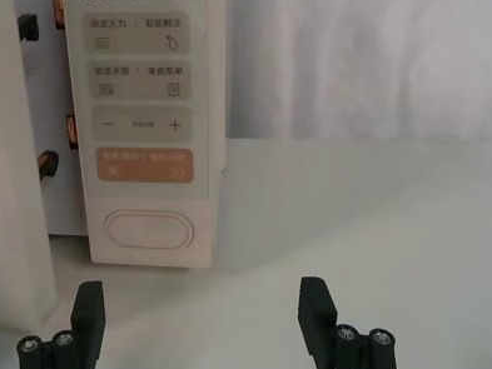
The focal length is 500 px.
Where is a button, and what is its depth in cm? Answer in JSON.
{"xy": [133, 228], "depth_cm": 31.5}
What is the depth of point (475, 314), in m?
0.298
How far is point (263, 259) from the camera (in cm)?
35.1
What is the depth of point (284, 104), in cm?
62.0
